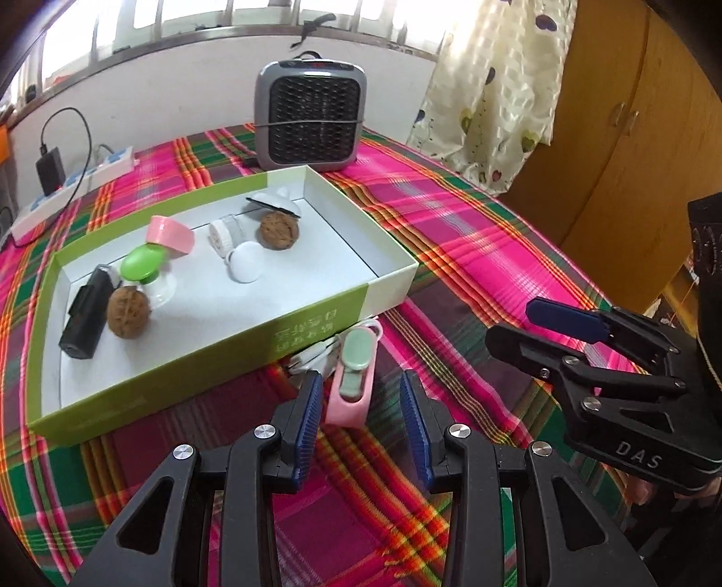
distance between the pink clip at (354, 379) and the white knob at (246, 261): 97 mm
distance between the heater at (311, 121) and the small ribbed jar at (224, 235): 158 mm
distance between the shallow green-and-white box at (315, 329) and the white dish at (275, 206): 105 mm
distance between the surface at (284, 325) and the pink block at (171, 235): 106 mm
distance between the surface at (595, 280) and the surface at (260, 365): 1069 mm
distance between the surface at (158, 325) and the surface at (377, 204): 218 mm
